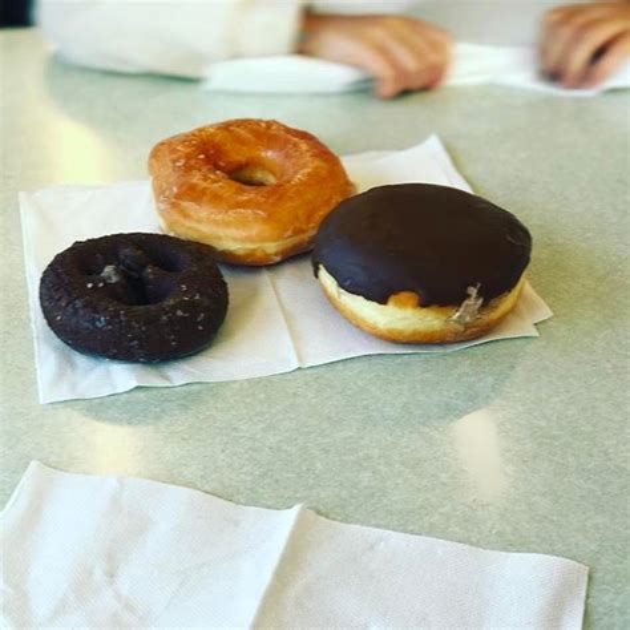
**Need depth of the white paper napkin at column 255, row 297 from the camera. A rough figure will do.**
~0.63 m

